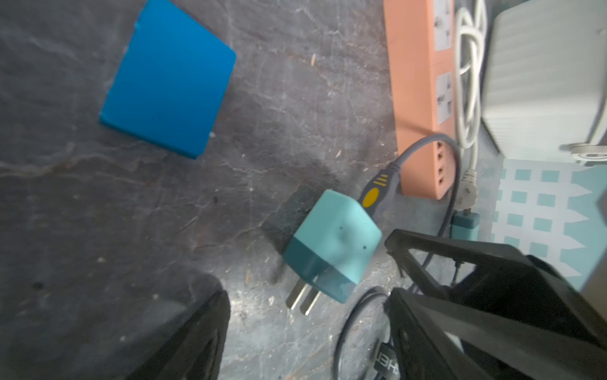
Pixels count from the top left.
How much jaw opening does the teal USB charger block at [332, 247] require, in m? 0.040m
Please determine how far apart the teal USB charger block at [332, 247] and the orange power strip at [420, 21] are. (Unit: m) 0.151m
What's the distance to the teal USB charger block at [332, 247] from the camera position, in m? 0.103m
